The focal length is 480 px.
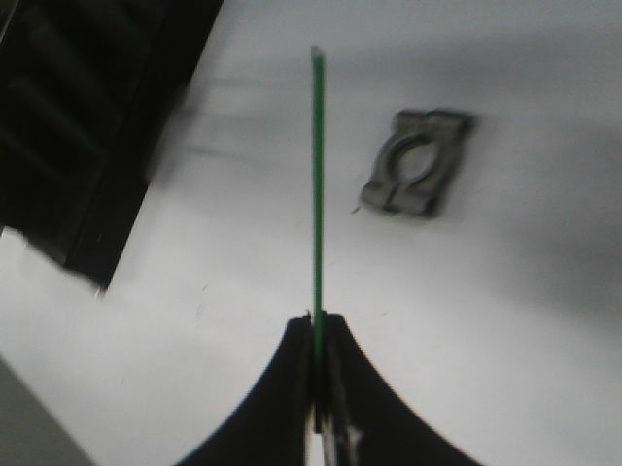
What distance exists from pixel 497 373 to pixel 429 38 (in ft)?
0.59

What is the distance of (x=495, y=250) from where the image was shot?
216 millimetres

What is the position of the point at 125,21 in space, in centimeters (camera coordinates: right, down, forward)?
(-14.5, -16.0, 38.5)

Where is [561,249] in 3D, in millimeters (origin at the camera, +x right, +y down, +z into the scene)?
(105, 12, 200)

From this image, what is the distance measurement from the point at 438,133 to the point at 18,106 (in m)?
0.36

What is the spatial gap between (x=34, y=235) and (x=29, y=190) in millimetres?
58

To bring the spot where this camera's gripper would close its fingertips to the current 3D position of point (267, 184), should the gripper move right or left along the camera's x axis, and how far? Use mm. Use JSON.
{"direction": "left", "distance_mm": 30}

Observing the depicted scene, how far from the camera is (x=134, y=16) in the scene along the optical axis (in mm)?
403

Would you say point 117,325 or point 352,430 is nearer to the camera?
point 352,430

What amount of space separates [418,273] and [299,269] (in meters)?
0.07

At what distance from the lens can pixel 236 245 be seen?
31.8 cm

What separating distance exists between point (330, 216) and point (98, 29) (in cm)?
29.1

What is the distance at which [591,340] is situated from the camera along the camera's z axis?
186mm

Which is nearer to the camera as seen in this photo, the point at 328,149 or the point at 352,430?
the point at 352,430

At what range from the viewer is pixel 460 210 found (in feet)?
0.76

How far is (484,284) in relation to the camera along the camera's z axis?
215 millimetres

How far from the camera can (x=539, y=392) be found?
0.626ft

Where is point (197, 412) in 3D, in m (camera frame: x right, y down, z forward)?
(-0.068, 0.117, 0.296)

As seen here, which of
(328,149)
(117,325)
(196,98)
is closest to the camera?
(328,149)

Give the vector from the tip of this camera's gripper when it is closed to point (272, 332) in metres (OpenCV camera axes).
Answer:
(-0.024, 0.032, 0.162)

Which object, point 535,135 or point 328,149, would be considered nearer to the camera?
point 535,135

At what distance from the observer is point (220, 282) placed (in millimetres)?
318

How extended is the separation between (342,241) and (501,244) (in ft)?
0.28

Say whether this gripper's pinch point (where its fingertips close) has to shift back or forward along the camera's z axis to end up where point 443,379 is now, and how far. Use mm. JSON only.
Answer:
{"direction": "forward", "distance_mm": 97}

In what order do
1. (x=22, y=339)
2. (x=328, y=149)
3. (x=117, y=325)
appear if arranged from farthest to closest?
(x=22, y=339), (x=117, y=325), (x=328, y=149)

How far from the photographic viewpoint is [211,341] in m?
0.31

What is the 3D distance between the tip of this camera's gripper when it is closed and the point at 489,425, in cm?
12.0
